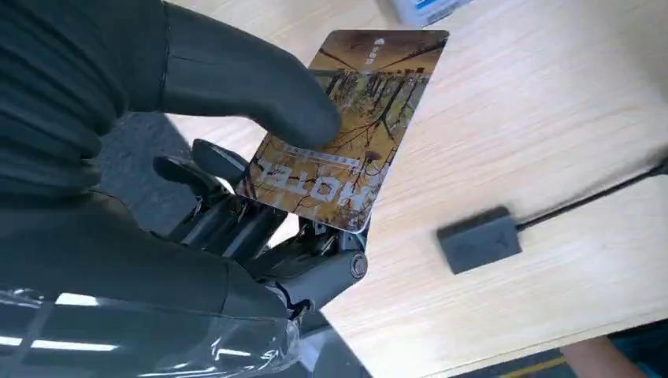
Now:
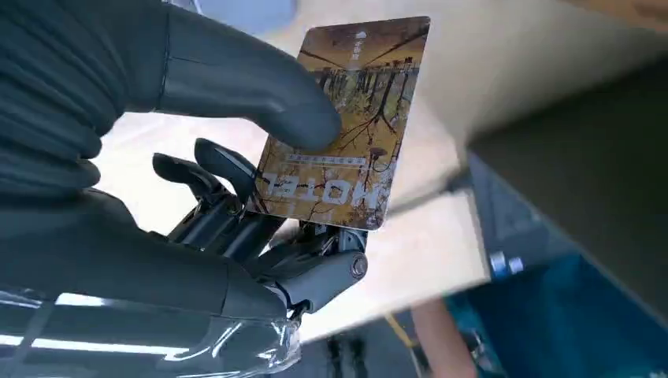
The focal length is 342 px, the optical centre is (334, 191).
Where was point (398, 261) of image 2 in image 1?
[567, 262]
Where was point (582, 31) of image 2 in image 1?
out of view
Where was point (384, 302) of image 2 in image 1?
[546, 317]
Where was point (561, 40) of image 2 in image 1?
out of view
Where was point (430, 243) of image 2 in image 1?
[609, 238]
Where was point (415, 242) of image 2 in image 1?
[590, 235]
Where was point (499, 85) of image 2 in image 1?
out of view
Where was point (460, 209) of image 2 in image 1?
[651, 191]
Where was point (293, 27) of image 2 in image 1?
out of view
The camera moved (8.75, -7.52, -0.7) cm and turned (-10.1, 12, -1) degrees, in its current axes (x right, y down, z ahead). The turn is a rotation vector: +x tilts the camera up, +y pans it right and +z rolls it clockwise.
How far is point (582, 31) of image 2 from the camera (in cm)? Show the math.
Same point in image 1: out of view, so can't triangulate
Depth ≈ 26.2 cm
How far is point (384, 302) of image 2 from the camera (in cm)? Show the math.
Same point in image 1: (546, 317)
Lens distortion: small
With the camera's turn undone = (546, 317) rotated by (10.1, -12, 1) degrees = (449, 246)
Disparity in x = 449 - 384 = 65 px
Pixels from centre = 449 - 334 = 115 px
Depth = (focal length × move right - pixels from centre × move ahead) / disparity = (342 × 8.75 - 115 × (-0.7)) / 65 = (2992.5 - (-80.5)) / 65 = 3073 / 65 = 47.3 cm
